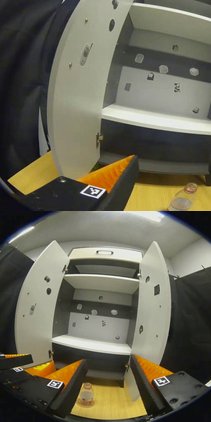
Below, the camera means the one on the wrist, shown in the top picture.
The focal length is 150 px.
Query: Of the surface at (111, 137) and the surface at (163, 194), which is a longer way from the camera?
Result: surface at (111, 137)
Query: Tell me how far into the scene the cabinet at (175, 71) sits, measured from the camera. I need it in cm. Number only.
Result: 65
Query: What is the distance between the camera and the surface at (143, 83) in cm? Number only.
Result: 71
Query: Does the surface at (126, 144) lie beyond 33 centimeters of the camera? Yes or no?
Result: Yes
